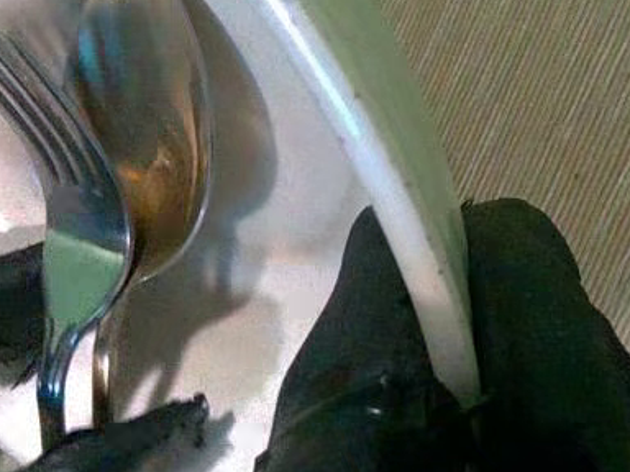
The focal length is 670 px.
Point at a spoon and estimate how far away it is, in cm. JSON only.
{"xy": [136, 71], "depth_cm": 12.0}
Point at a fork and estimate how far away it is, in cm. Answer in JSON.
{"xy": [89, 243], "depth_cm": 13.1}
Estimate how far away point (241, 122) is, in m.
0.123
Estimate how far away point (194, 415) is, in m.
0.141
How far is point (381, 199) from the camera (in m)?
0.062
